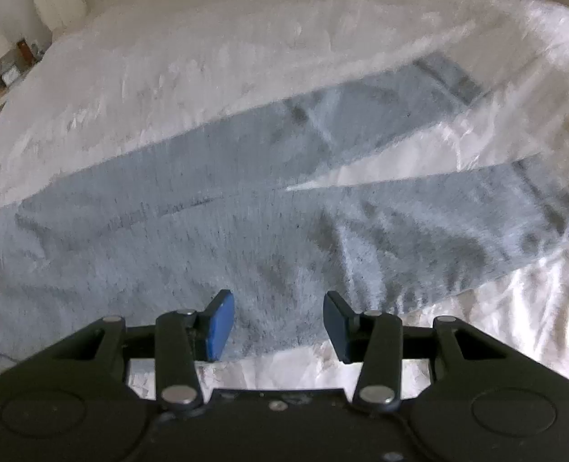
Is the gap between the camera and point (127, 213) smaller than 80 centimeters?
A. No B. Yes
B.
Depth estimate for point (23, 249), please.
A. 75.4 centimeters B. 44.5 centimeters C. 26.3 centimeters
B.
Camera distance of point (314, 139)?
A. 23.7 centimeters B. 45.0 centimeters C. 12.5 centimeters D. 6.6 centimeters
B.
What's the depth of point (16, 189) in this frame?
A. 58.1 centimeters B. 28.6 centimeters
A.
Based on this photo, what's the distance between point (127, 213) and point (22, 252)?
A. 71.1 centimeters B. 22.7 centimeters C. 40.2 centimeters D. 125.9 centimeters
B.
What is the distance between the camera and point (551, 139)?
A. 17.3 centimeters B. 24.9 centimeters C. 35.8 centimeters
C.
